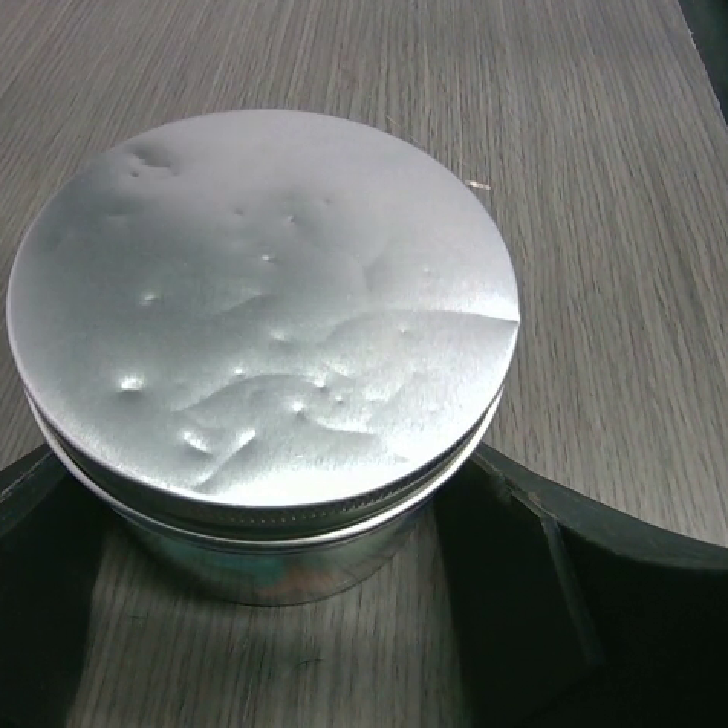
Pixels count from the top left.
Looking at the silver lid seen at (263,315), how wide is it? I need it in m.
0.078 metres
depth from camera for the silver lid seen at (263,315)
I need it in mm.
91 millimetres
